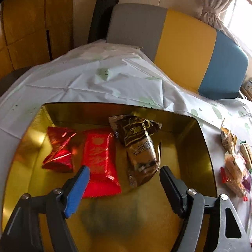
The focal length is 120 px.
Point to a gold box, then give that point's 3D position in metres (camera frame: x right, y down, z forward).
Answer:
(193, 147), at (0.117, 0.035, 0.180)

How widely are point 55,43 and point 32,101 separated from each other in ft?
3.039

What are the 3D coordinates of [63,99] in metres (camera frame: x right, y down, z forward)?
(-0.146, -0.066, 0.252)

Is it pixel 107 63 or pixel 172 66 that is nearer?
pixel 107 63

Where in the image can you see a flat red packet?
(99, 161)

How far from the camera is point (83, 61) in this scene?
15.34 inches

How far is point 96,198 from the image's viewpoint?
0.140 m

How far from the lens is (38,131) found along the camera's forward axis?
164 millimetres

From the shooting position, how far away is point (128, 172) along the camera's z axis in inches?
6.63

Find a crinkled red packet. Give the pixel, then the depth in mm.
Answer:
[60, 149], 156 mm

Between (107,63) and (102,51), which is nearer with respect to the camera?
(107,63)

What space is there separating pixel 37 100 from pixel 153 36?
77.0cm

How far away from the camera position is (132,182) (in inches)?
6.12

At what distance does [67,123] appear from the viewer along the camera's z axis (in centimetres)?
20.9

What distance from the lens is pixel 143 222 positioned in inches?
4.89

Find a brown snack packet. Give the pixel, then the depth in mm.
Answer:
(139, 147), 156 mm

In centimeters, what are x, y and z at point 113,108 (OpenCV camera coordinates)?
(-2.0, -2.7, 18.6)

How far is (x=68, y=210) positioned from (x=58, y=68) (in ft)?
1.472

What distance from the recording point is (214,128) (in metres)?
0.258

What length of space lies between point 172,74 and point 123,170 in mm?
798

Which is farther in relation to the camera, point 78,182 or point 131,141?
point 131,141
